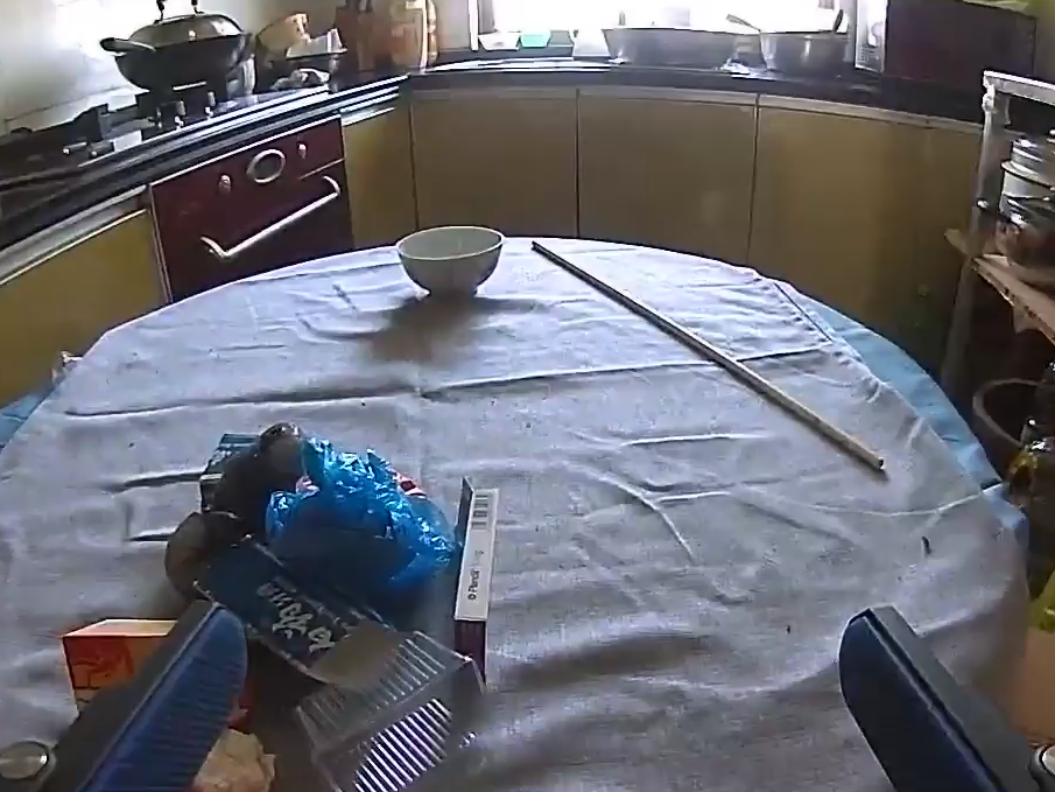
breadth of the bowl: 10.2 centimeters
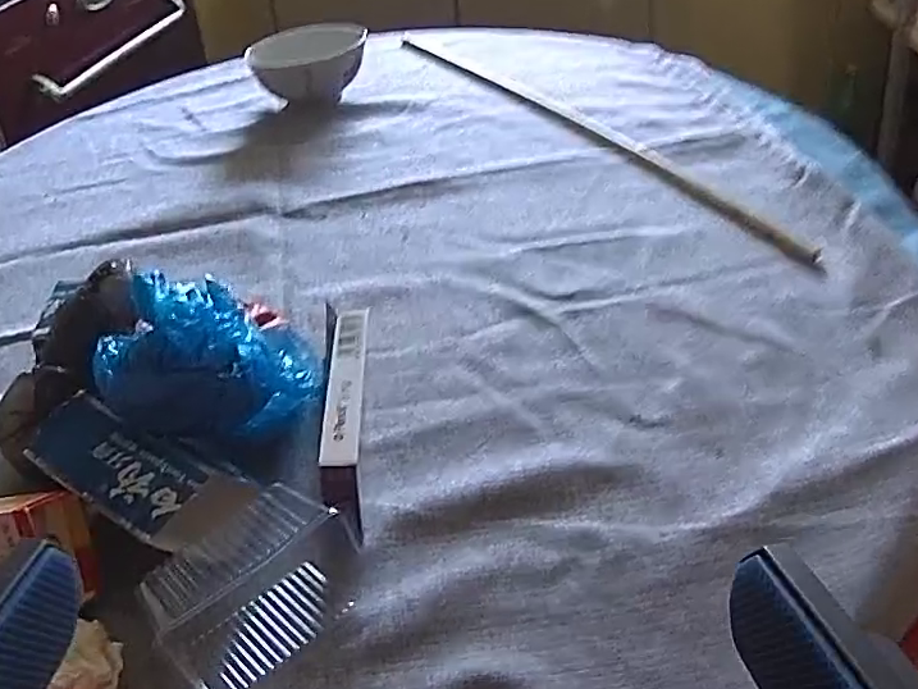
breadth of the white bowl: 10.4 centimeters
